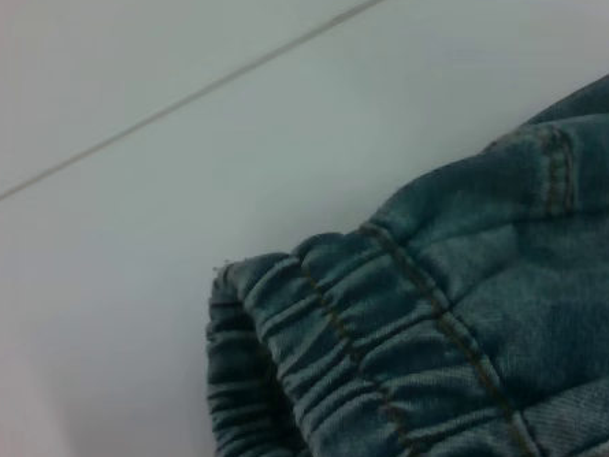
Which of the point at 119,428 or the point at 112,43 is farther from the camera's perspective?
the point at 112,43

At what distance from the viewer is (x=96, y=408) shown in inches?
10.21

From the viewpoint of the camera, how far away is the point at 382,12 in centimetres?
33.6

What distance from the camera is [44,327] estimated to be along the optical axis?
0.911ft

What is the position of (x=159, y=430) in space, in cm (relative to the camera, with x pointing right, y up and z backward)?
(-4.4, -6.1, -25.4)

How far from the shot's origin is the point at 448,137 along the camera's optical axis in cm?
29.7

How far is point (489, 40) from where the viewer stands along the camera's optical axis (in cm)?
31.9

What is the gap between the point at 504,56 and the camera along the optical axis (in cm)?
31.3

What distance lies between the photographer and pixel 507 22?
323 mm

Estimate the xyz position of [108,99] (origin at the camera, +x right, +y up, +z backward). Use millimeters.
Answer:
(-79, 52, -330)

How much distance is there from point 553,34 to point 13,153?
0.691 feet

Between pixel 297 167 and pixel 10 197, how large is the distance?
110 millimetres

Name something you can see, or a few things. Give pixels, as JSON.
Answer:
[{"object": "gathered waistband", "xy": [366, 382]}]

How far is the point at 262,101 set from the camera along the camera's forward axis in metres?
0.318

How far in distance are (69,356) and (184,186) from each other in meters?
0.072

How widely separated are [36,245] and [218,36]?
11.5 centimetres
